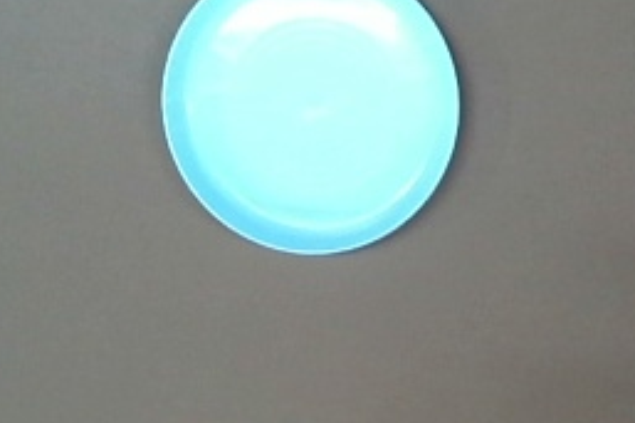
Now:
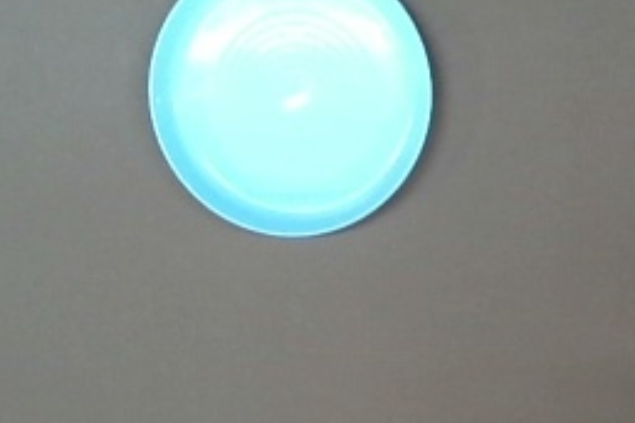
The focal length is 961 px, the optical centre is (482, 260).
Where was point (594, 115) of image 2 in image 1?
[619, 171]
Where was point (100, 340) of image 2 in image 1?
[75, 328]
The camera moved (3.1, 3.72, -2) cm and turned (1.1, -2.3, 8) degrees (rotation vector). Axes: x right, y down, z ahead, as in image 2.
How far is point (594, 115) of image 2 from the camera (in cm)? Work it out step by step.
Match in image 1: (619, 171)
Lens distortion: small
With the camera's turn undone = (619, 171) rotated by (-1.1, 2.3, -8) degrees = (646, 168)
Disparity in y = 168 - 115 = 53 px
Pixels from centre = 168 - 260 = -92 px
Depth = (focal length × move down - pixels from centre × move ahead) / disparity = (961 × 3.72 - (-92) × (-2)) / 53 = (3574.92 - 184) / 53 = 3390.92 / 53 = 64.0 cm
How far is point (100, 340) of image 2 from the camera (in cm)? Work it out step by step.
Match in image 1: (75, 328)
Lens distortion: small
With the camera's turn undone = (75, 328) rotated by (-1.1, 2.3, -8) degrees = (133, 398)
Disparity in y = 398 - 340 = 58 px
Pixels from centre = 398 - 260 = 138 px
Depth = (focal length × move down - pixels from centre × move ahead) / disparity = (961 × 3.72 - 138 × (-2)) / 58 = (3574.92 - (-276)) / 58 = 3850.92 / 58 = 66.4 cm
